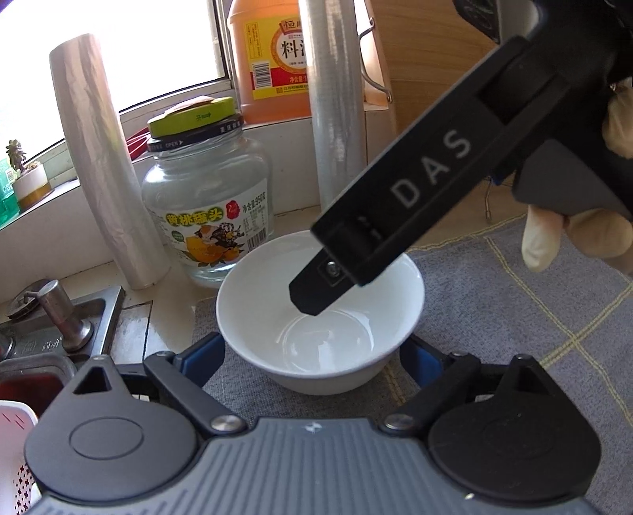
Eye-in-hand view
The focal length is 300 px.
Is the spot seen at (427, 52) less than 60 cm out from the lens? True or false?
True

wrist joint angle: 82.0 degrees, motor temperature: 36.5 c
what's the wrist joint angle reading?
82.0 degrees

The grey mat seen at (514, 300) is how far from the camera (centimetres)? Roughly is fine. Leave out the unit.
19

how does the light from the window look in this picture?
it's very bright and washed out, so you can't see much outside.

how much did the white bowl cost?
i can't tell its price from a photo.

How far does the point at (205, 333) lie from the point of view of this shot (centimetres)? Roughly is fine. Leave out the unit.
20

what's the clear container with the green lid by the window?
a jar

